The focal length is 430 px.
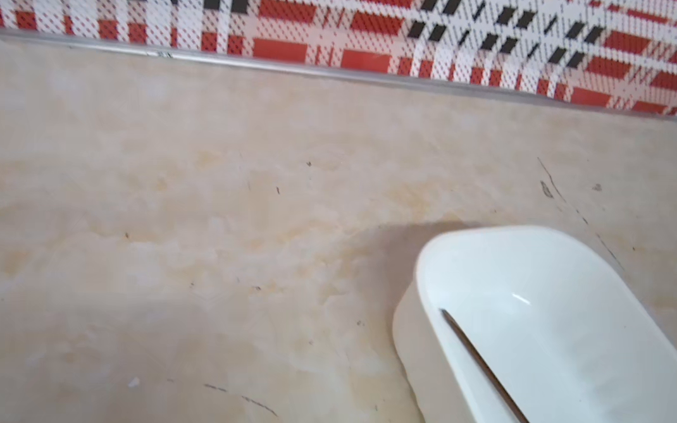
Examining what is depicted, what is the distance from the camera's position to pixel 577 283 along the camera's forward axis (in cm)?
33.6

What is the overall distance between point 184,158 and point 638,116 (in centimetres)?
68.0

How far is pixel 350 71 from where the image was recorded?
55.2cm

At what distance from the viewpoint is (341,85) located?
52.6cm

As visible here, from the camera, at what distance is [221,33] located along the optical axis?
1.569 feet

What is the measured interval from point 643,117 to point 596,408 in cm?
53.5

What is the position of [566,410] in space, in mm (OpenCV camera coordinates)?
(153, 129, 312)

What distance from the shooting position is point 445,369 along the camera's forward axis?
235 millimetres

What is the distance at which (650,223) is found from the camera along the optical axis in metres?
0.512

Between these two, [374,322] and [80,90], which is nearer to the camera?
[374,322]

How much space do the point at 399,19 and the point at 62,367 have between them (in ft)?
1.588

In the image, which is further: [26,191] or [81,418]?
[26,191]

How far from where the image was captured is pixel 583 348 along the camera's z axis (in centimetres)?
33.1

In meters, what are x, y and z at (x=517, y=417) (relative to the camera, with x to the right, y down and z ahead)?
(0.114, 0.127, 0.291)

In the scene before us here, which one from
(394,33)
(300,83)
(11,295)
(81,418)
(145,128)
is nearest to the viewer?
(81,418)

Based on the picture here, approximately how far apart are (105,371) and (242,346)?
0.277 feet

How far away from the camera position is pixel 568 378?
12.96 inches

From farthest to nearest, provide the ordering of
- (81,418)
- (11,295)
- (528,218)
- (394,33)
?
(394,33) > (528,218) > (11,295) > (81,418)

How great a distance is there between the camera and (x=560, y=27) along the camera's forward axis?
1.963ft

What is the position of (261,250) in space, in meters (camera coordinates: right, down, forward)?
(-0.061, 0.029, 0.320)

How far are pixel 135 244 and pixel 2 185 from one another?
4.33 inches

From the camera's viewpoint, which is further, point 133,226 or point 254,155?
point 254,155

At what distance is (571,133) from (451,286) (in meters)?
0.362
